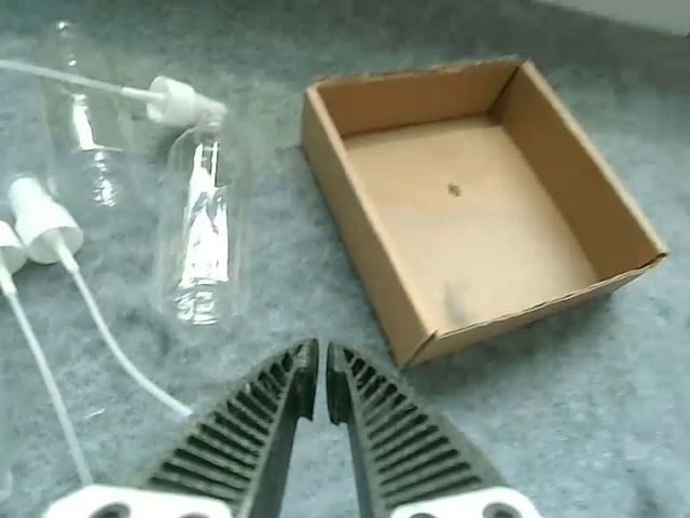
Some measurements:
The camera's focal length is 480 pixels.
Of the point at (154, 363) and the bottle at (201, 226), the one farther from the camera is the bottle at (201, 226).
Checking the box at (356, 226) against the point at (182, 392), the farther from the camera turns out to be the box at (356, 226).
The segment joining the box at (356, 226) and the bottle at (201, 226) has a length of 8.1 cm.
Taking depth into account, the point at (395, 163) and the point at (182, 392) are 18.1 cm apart.
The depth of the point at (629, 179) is 34.9 cm.
